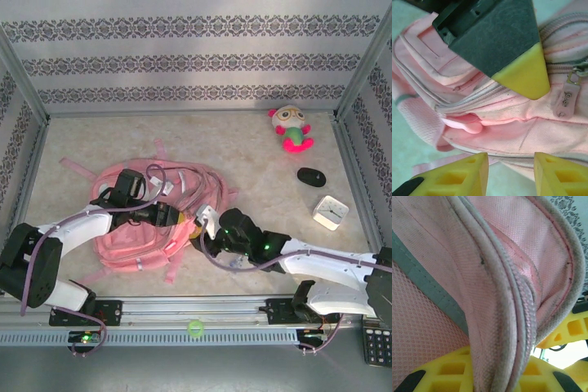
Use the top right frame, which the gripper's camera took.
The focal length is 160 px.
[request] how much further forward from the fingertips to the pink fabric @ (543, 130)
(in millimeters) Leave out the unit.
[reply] 41
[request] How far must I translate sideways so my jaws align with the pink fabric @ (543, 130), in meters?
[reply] right 0.026
